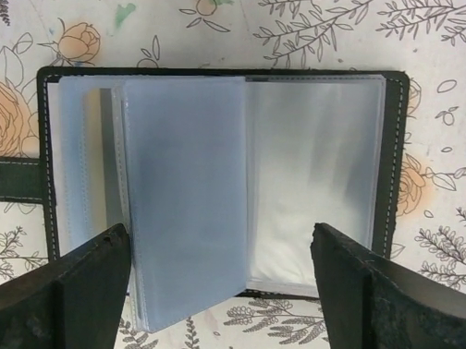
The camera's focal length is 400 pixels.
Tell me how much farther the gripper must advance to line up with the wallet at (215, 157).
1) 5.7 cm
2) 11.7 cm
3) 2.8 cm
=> 3
